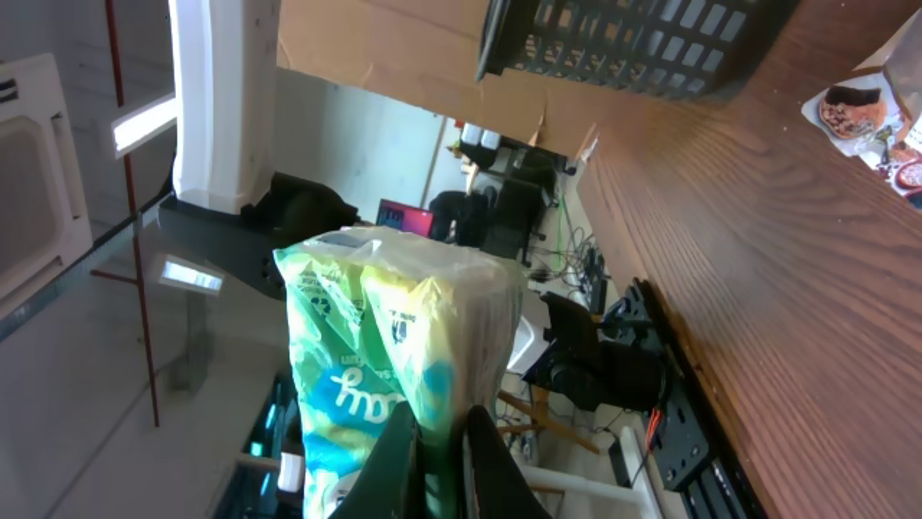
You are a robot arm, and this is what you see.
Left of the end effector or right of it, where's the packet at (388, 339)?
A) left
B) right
A)
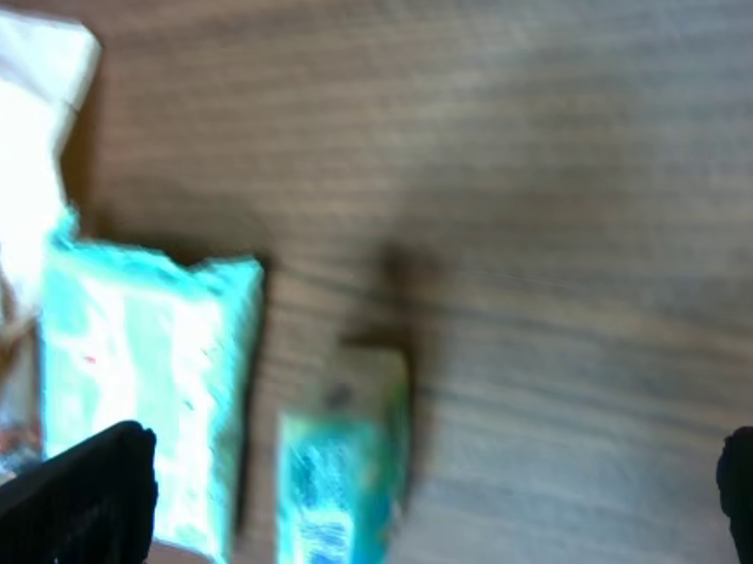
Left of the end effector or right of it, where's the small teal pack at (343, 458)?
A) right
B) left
B)
